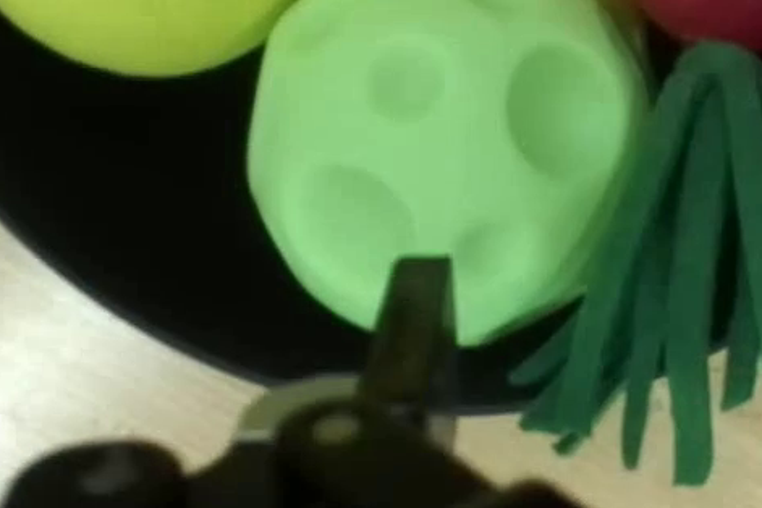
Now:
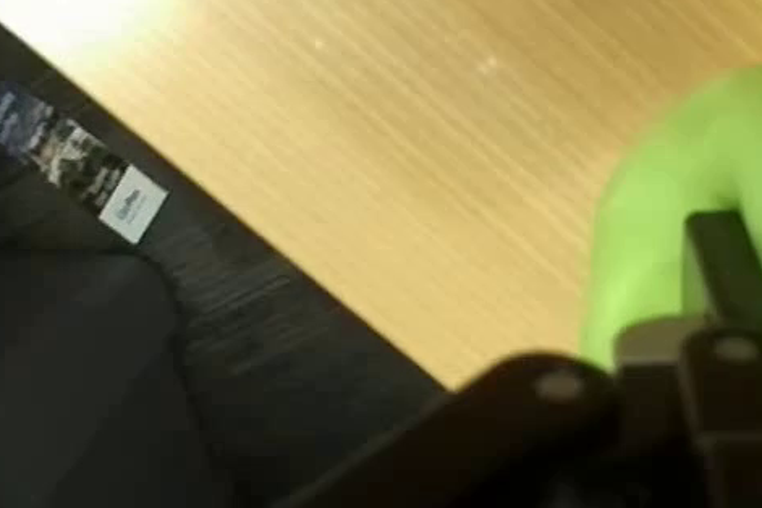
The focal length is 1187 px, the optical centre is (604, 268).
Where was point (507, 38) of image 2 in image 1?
out of view
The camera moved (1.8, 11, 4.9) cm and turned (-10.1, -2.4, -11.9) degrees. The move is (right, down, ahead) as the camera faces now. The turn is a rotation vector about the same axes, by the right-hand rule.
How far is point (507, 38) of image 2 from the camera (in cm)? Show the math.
Match in image 1: out of view, so can't triangulate
Depth ≈ 25.3 cm
